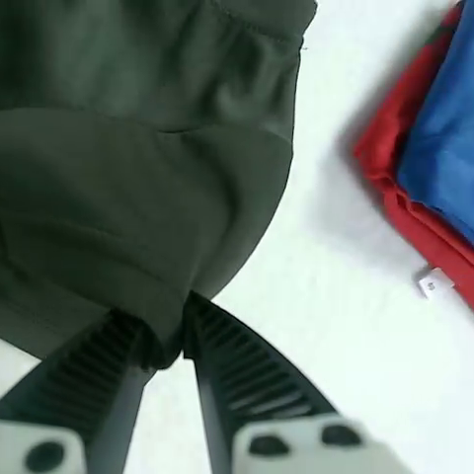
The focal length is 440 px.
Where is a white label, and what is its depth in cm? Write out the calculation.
Position in the image: (434, 283)
Opposite edges: (423, 293), (446, 275)
Apparent size = √((446 − 423)² + (293 − 275)²) = 29 px
Real size ≈ 1.6 cm
Depth = focal length × real size / apparent size = 440 × 1.6 / 29 = 24.3 cm
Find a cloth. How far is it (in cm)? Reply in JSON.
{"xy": [447, 251], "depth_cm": 24.2}
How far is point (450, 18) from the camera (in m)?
0.254
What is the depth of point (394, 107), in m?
0.240
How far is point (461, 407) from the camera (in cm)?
26.0
